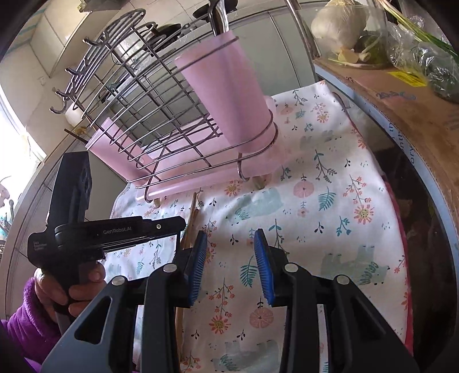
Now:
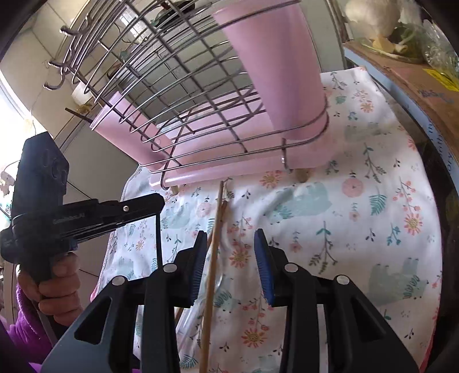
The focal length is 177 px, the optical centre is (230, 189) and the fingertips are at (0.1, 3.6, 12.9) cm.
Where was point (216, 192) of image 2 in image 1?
[190, 202]
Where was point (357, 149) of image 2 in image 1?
[309, 155]
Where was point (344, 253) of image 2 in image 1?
[294, 245]
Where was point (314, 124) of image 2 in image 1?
[260, 138]
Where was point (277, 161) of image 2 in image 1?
[236, 172]
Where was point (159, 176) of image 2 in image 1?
[143, 191]
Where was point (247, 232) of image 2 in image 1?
[212, 233]
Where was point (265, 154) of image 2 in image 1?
[226, 166]
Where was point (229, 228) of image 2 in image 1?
[199, 231]
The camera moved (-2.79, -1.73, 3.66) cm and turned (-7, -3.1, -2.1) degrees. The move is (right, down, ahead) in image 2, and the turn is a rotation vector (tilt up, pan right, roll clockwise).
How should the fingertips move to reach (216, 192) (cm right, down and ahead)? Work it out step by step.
Same point in image 1: (190, 202)
Lens distortion: too large to triangulate
Depth by eye ~ 22.1 cm
Right of the camera = (x - centre x) * depth / focal length = (216 - 230) * 22.1 / 177 = -1.7 cm
Down from the camera = (y - centre y) * depth / focal length = (192 - 189) * 22.1 / 177 = 0.4 cm
From the fingertips = (right, down, depth) - fingertips = (-1.7, 0.4, 22.1) - (0.1, 3.6, 12.9) = (-1.8, -3.2, 9.2) cm
Is that point where the fingertips would close? no
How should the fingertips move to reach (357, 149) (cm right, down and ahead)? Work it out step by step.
Same point in image 1: (309, 155)
Lens distortion: too large to triangulate
Depth by eye ~ 14.9 cm
Right of the camera ~ 13.6 cm
Down from the camera ~ -4.3 cm
From the fingertips = (right, down, depth) - fingertips = (13.6, -4.3, 14.9) - (0.1, 3.6, 12.9) = (13.5, -7.9, 2.0) cm
Is that point where the fingertips would close? no
